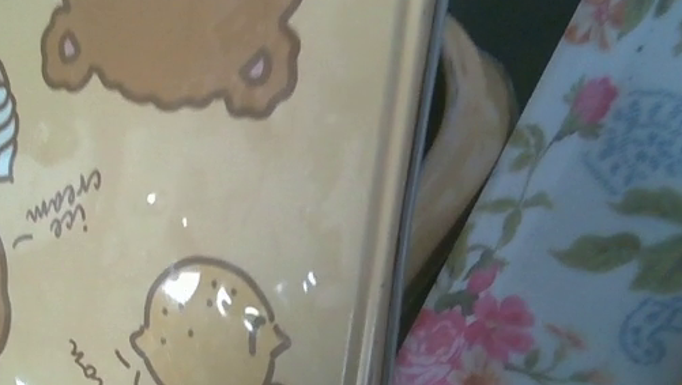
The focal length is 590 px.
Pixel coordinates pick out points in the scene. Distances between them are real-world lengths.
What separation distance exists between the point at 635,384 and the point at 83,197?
12.0 centimetres

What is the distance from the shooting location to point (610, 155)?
13.5 cm

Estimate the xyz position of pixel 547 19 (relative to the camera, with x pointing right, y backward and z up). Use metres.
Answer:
(0.043, -0.136, 0.036)

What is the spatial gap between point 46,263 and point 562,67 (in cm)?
11.3

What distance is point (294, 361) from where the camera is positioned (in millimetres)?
91

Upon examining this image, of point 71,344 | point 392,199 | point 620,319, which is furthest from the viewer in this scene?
point 620,319

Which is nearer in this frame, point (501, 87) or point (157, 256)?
point (157, 256)

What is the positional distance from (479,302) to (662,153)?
0.156 feet

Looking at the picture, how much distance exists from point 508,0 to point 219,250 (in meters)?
0.09

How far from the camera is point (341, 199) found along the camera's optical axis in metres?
0.09

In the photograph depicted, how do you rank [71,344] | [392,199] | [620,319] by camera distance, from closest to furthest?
[392,199] → [71,344] → [620,319]

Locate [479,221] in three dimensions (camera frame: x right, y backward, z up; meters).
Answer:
(0.029, -0.132, -0.006)

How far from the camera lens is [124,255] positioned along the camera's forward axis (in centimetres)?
10.6

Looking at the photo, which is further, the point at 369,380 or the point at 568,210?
the point at 568,210

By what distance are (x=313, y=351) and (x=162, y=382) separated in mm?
32

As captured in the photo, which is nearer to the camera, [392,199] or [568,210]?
[392,199]

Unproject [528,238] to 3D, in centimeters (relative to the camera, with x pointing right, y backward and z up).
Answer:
(4.1, -14.0, -1.1)

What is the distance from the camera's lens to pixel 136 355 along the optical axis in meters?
0.10

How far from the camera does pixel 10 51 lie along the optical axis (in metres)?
0.12

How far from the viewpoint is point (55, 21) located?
11.3 cm

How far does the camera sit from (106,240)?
0.11 m

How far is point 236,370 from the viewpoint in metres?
0.10

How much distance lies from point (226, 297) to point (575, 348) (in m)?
0.08
